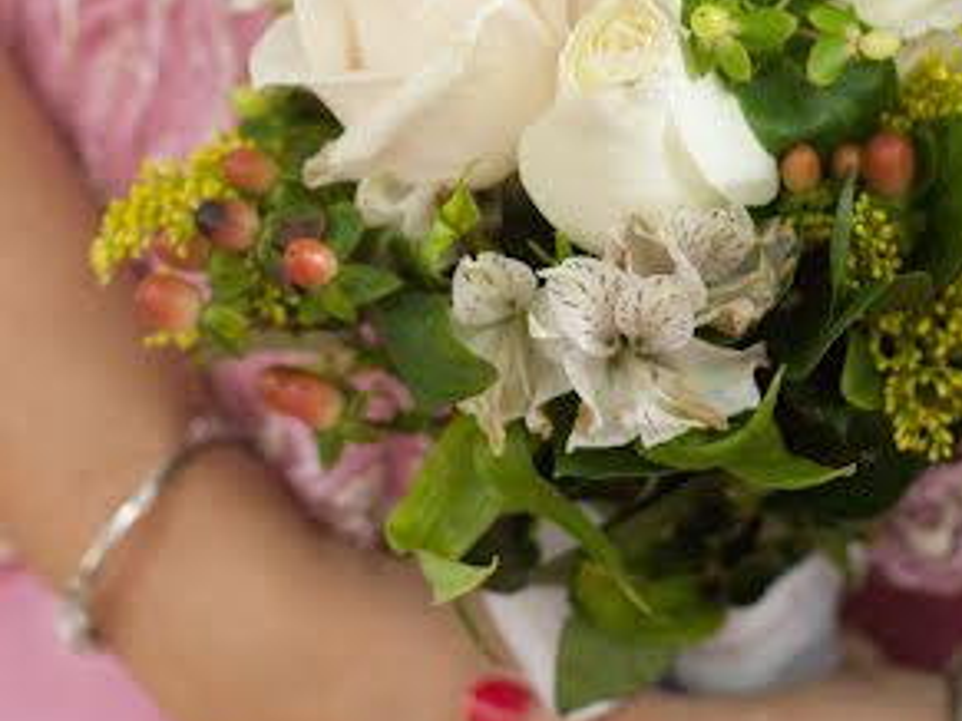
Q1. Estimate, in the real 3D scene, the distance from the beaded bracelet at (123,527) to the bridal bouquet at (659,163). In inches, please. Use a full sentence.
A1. Going straight from the beaded bracelet at (123,527) to the bridal bouquet at (659,163) covers 8.0 in.

